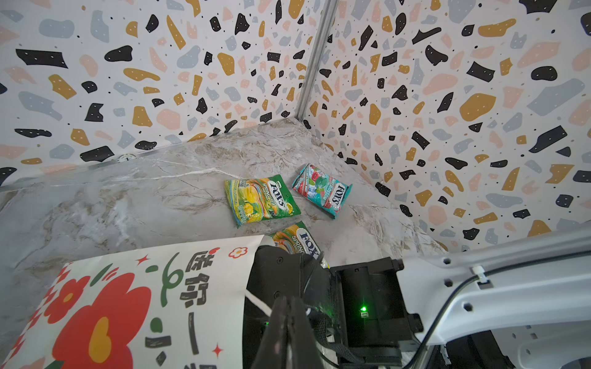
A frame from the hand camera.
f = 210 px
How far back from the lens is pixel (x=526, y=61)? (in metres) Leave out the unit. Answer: 0.432
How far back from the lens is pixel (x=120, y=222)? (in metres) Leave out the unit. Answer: 0.407
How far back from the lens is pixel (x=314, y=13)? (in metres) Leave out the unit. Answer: 0.630
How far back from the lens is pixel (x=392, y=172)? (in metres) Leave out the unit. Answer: 0.701
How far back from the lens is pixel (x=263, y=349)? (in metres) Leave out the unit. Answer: 0.067
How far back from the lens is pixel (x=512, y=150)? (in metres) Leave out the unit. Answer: 0.487
